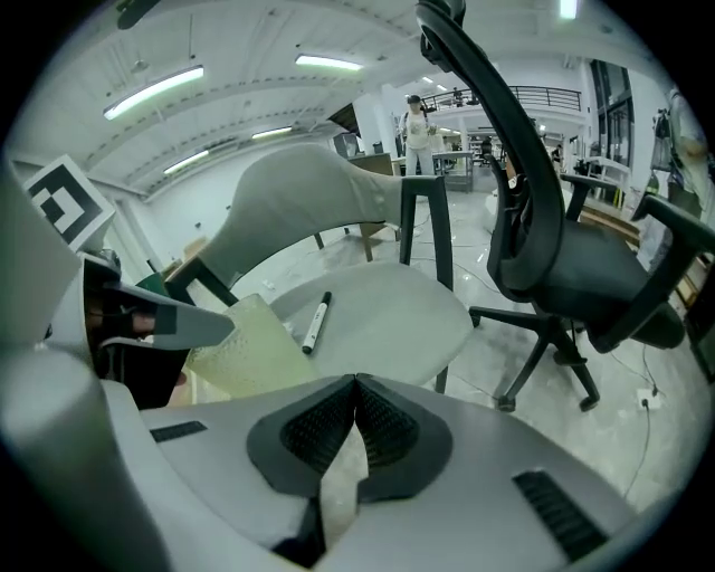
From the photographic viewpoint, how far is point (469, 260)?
1.060 metres

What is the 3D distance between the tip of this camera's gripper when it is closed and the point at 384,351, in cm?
13.4

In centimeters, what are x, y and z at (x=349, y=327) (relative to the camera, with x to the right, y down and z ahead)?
(-1.4, 6.0, 27.7)

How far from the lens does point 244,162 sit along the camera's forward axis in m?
3.768

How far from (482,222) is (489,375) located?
1663 mm

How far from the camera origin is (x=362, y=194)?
41.3cm

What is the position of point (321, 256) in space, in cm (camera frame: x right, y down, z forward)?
(-36.6, -35.7, 165.6)

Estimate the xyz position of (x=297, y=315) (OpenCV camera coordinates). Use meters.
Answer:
(-0.125, 0.049, 0.340)

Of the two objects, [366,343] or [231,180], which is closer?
[366,343]

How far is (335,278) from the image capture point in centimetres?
42.6

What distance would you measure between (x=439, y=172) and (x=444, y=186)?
12.828 ft

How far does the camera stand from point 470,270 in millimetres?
976

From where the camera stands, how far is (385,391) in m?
0.081

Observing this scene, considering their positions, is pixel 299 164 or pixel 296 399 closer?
pixel 296 399

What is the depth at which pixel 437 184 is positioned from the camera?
0.237m

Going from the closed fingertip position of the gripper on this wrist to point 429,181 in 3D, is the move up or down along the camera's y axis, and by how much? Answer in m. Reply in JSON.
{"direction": "up", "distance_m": 0.242}

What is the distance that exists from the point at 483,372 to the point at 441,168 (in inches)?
154.64

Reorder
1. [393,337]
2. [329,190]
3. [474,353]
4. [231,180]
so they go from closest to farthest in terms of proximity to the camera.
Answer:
1. [393,337]
2. [329,190]
3. [474,353]
4. [231,180]

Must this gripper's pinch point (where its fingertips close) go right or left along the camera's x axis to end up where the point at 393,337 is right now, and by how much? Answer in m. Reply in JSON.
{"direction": "right", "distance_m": 0.060}

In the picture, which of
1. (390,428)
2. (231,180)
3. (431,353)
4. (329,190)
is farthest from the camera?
(231,180)

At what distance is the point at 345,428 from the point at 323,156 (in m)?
0.551

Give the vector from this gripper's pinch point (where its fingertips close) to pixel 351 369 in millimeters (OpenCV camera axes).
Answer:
(-2, 52, 112)

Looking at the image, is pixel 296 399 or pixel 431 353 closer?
pixel 296 399

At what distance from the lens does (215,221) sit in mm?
3909

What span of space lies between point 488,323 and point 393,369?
730 mm

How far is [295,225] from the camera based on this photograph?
460 mm

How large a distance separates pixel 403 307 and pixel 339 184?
371 millimetres
